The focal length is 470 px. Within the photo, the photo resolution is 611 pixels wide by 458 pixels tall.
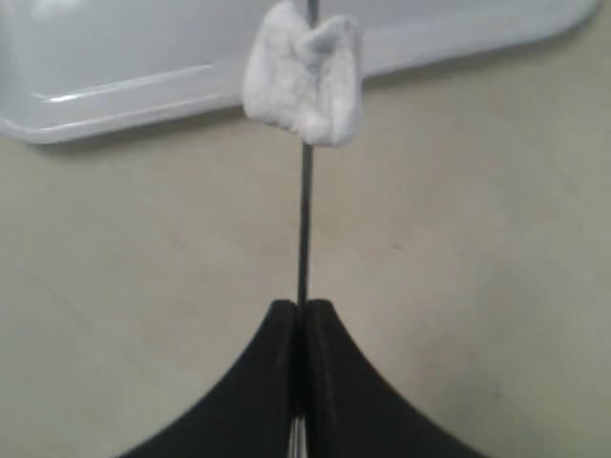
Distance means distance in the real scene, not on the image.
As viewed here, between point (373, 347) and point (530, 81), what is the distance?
5.47 inches

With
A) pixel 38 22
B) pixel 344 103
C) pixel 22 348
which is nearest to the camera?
pixel 344 103

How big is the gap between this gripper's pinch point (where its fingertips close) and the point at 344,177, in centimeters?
10.3

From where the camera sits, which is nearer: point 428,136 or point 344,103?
point 344,103

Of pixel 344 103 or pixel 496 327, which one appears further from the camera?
pixel 496 327

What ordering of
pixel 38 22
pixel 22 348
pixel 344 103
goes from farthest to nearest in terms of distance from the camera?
pixel 22 348 → pixel 38 22 → pixel 344 103

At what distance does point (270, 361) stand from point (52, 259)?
16.4cm

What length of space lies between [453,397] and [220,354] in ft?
0.378

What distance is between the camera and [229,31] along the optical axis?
0.644ft

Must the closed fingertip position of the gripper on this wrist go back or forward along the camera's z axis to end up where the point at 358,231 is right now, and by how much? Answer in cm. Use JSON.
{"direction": "forward", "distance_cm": 9.4}

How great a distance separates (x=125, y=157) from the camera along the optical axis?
20.5 centimetres

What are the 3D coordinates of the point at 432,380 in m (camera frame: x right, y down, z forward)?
(0.062, 0.082, 0.229)

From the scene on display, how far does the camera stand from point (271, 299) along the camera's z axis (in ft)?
0.716

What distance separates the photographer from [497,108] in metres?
0.207

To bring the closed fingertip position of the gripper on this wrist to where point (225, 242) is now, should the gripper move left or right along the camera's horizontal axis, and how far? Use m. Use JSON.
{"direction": "left", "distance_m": 0.035}

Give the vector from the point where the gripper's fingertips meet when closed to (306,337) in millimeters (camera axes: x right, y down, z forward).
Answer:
(1, -5, -22)

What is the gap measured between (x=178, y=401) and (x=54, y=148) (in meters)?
0.128

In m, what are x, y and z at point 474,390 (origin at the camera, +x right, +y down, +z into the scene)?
(0.083, 0.088, 0.231)

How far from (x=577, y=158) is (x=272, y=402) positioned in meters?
0.196

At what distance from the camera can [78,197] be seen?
0.678 ft

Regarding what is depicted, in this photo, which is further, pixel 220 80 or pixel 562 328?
pixel 562 328

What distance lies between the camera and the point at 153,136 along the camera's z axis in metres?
0.204

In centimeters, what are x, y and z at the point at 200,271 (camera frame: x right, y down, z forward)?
(-4.8, 2.8, 21.5)

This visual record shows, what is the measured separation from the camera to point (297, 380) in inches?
3.97

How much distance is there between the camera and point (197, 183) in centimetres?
20.8

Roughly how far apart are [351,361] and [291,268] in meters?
0.130

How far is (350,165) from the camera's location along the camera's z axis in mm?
209
